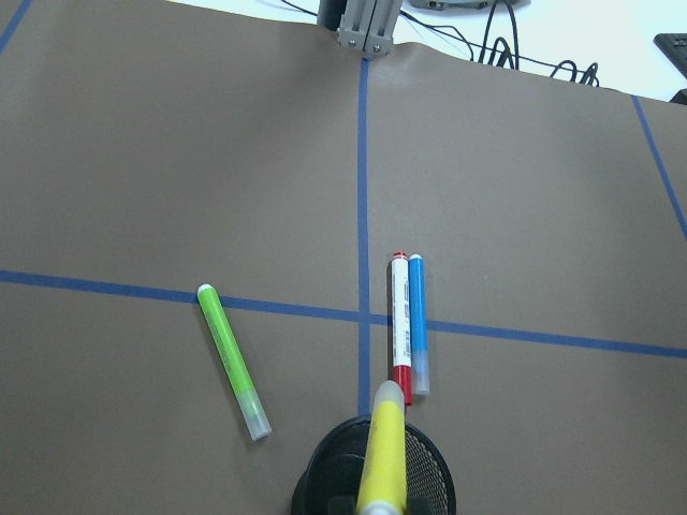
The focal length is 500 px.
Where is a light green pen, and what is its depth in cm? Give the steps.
Location: (228, 348)
Endpoints: (203, 284), (262, 436)
Apparent size = sqrt((262 - 203)**2 + (436 - 284)**2) = 163 px
Actual size ~ 13.5 cm
Distance = focal length * actual size / apparent size = 500 * 13.5 / 163 = 41.4 cm
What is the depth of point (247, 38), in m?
0.634
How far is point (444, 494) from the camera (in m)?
0.332
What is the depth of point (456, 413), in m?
0.427
